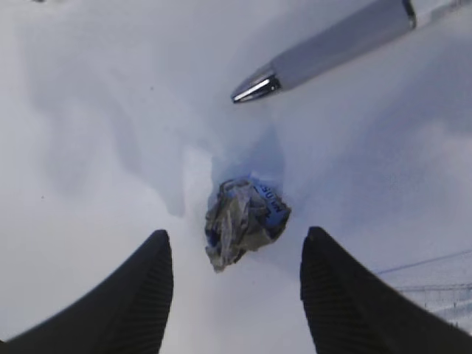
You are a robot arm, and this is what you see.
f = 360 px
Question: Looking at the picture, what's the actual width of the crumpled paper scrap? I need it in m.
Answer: 0.030

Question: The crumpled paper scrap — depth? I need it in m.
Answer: 0.126

